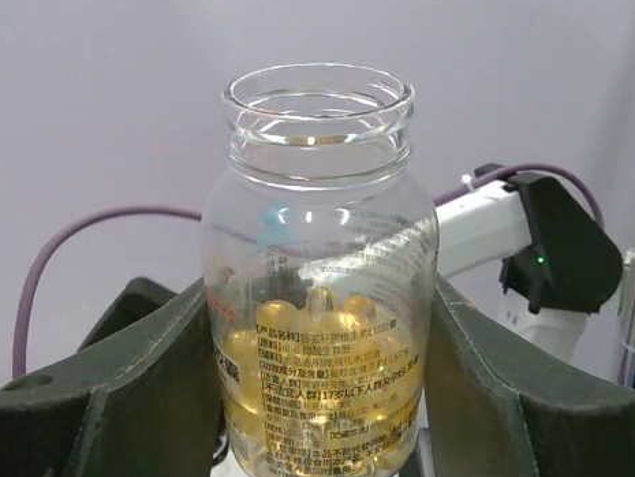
Prompt: Could you estimate how far the pills seen at column 317, row 424 is from the camera? Answer in cm.
Response: 10.5 centimeters

Prompt: How much distance separates the camera from the spot at column 100, row 36? Answer in cm.
Response: 72.2 centimeters

Prompt: what depth is the spot at column 261, row 382 at
Answer in cm.
Response: 10.7 centimeters

Prompt: What is the direct line distance between the spot at column 261, row 382 and the spot at column 100, row 36? Answer in cm.
Response: 74.0 centimeters

Prompt: Please tell me the depth of the spot at column 608, row 101 as seen from the camera. Answer in cm.
Response: 68.4 centimeters

Prompt: Give the range difference of the spot at column 615, row 164 relative to the spot at column 501, row 386. Answer in cm.
Response: 63.3 centimeters

Prompt: Tell me the distance from the viewpoint to the spot at column 370, row 231. Answer in cm.
Response: 10.1 centimeters

